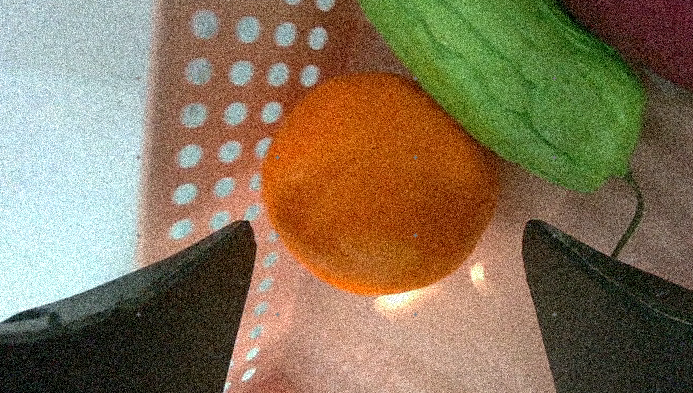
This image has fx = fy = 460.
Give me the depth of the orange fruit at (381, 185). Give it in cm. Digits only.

12.9

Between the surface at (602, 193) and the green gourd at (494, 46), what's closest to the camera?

green gourd at (494, 46)

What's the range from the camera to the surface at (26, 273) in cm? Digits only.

33.3

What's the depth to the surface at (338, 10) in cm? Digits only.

17.5

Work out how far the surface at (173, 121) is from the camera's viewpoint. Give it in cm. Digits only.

15.2

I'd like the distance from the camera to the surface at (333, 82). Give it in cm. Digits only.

14.7

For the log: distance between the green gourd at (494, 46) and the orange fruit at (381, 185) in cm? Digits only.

4.7

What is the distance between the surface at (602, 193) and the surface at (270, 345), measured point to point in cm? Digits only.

18.6

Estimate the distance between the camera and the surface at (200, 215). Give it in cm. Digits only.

17.7

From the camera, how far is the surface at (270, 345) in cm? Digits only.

25.2

